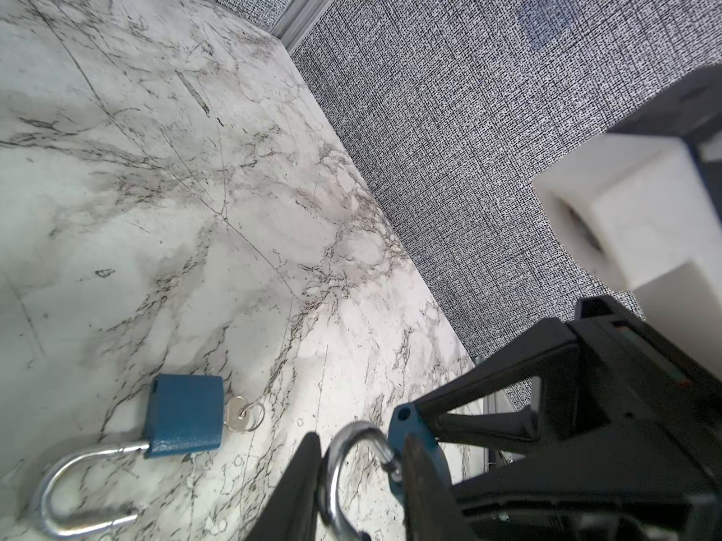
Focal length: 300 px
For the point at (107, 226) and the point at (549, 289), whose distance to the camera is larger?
The point at (549, 289).

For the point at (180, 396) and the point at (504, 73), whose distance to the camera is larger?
The point at (504, 73).

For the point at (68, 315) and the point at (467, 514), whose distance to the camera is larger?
The point at (68, 315).

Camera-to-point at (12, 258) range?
Approximately 14.3 cm.

